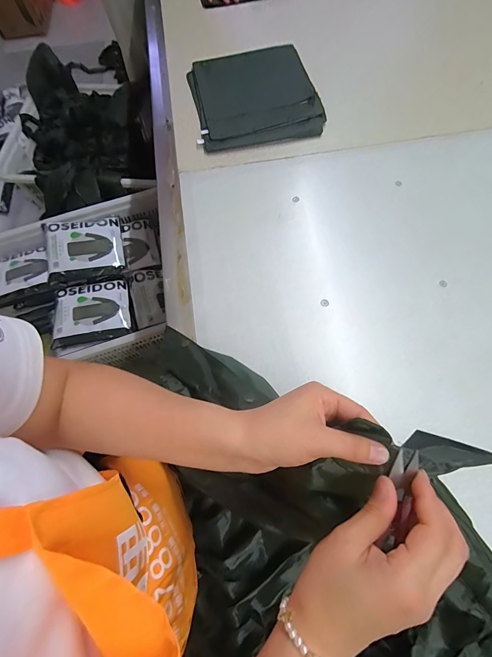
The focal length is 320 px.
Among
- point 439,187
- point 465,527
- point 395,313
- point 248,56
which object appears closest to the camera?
point 465,527

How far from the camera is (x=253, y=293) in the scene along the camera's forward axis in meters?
0.59

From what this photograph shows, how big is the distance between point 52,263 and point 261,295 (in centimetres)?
90.2

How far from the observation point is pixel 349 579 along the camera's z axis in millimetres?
199

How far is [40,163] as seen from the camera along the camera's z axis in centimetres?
126.3

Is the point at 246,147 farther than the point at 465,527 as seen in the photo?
Yes

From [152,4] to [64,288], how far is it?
910mm

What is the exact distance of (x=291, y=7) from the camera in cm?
99.1

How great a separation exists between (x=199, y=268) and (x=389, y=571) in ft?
1.72

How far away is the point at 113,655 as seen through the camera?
0.20 m

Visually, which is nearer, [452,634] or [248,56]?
[452,634]

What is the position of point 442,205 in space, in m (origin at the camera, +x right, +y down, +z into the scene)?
(0.394, -0.246, 0.640)

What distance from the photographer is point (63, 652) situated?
0.18 meters

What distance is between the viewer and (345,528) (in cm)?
22.4

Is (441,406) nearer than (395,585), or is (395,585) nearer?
(395,585)

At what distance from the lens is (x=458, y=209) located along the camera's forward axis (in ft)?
2.08

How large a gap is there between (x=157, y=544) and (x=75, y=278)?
1031 millimetres

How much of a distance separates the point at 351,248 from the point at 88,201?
3.504 ft

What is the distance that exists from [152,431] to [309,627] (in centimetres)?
17.4

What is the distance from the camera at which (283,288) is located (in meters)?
0.59

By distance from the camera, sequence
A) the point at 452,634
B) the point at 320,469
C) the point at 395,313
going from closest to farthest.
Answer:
the point at 320,469 → the point at 452,634 → the point at 395,313

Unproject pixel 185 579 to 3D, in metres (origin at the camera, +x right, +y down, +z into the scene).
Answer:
(-0.069, 0.285, 0.361)

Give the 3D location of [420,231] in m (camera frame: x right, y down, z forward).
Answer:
(0.342, -0.190, 0.622)
